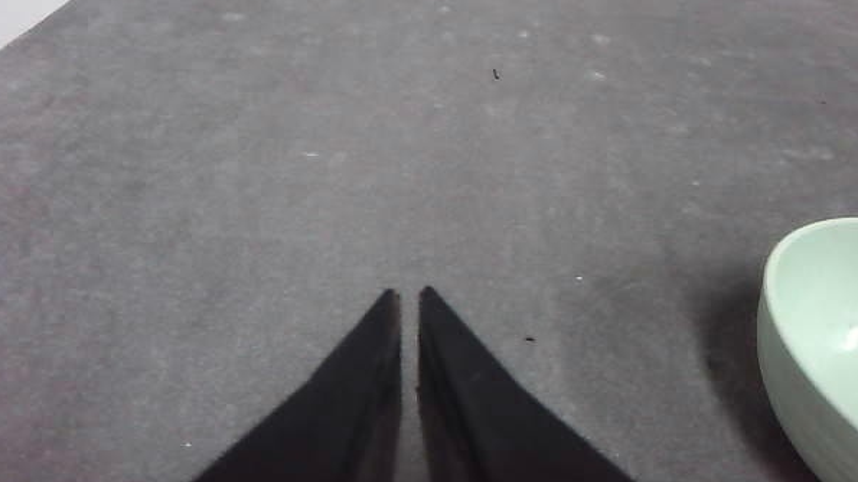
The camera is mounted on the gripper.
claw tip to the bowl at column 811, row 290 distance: 20.4 centimeters
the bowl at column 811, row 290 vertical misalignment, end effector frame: 6.9 centimeters down
